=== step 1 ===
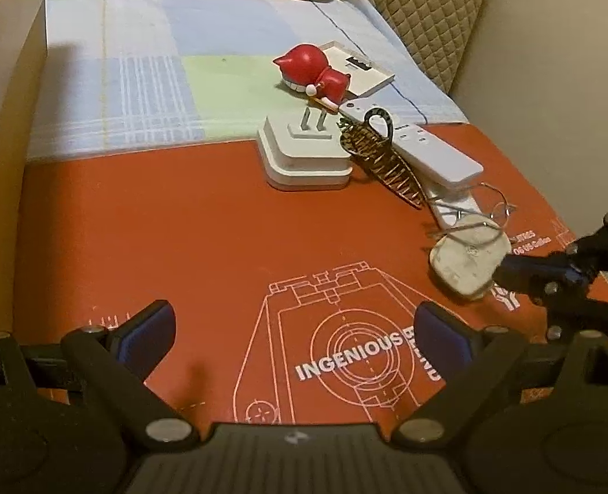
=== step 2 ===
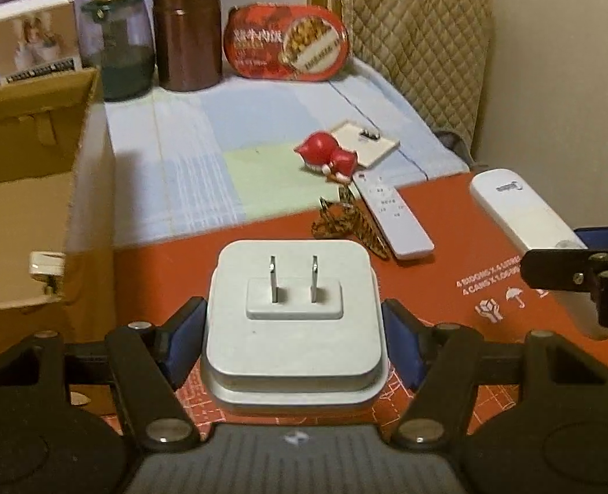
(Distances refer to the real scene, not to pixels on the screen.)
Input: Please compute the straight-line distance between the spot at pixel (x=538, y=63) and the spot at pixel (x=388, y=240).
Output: approx. 0.757 metres
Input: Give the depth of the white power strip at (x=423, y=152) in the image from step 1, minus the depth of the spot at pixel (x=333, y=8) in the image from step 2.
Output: -0.429 metres
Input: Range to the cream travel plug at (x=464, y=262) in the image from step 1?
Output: approx. 0.270 metres
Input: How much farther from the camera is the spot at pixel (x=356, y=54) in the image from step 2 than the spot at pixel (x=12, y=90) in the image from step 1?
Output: 0.574 metres
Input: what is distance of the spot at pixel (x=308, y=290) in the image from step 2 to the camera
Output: approx. 0.135 metres
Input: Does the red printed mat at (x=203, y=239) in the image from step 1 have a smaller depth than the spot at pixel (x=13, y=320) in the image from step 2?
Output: nope
